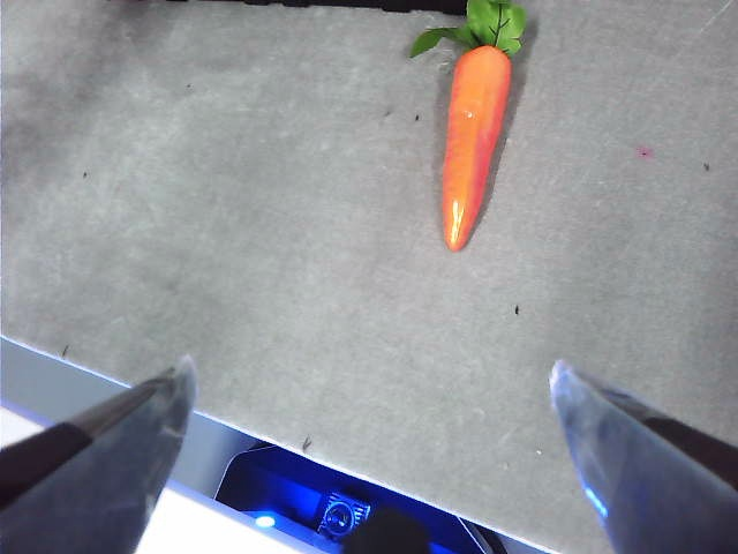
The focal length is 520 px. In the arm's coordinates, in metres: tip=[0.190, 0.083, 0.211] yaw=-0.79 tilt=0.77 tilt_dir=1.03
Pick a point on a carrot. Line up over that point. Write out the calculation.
Carrot: pixel (473, 143)
Where the gripper would land: (452, 435)
Error right in the image ~ 0.025 m
Error up in the image ~ 0.179 m
Image right, in the arm's axes = (cos(yaw), sin(yaw)) = (cos(-0.79), sin(-0.79)) = (0.704, -0.710)
Image up, in the arm's axes = (-sin(yaw), cos(yaw)) = (0.710, 0.704)
Move = error right * image right + error up * image up = 0.025 * (0.704, -0.710) + 0.179 * (0.710, 0.704) = (0.145, 0.108) m
Target = tip + move = (0.190, 0.083) + (0.145, 0.108) = (0.335, 0.191) m
Length of the move = sqrt(0.145**2 + 0.108**2) = 0.181 m
Lined up before moving (within 0.02 m)? 0.181 >= 0.02, so no
